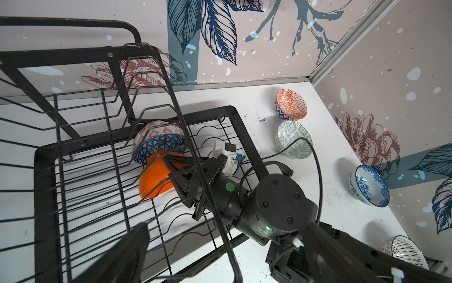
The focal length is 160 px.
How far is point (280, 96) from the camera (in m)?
0.56
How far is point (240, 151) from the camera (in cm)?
45.2
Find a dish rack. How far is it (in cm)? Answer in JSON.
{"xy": [83, 174], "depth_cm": 32.2}
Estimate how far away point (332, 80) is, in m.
0.70
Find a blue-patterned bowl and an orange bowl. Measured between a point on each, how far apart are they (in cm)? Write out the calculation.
Blue-patterned bowl: pixel (368, 187), depth ~ 51.6 cm
Orange bowl: pixel (157, 171), depth ~ 27.6 cm
Difference across the image ~ 59.0 cm
Depth difference = 51.6 - 27.6 = 24.0 cm
Straight-line distance = sqrt(difference across the image**2 + depth difference**2) = sqrt(59.0**2 + 24.0**2) = 63.7 cm
